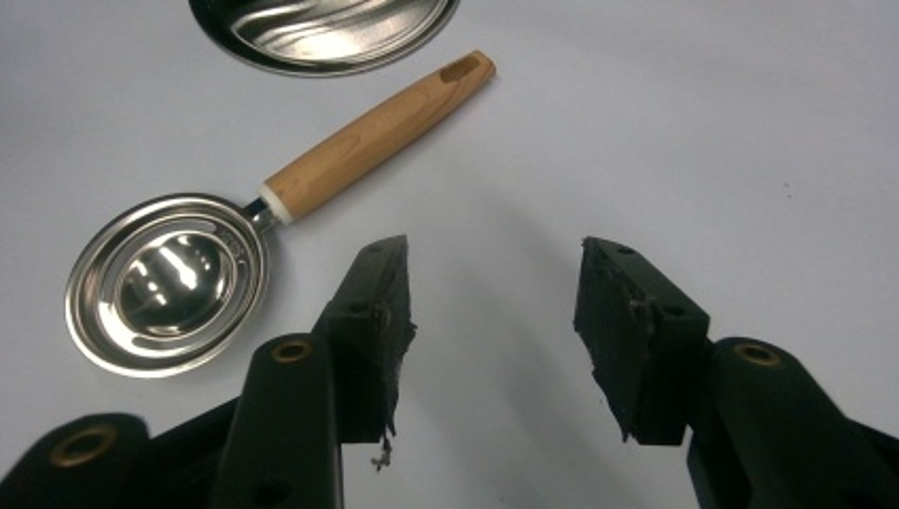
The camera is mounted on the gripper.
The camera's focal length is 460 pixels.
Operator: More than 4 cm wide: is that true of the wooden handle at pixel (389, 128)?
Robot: no
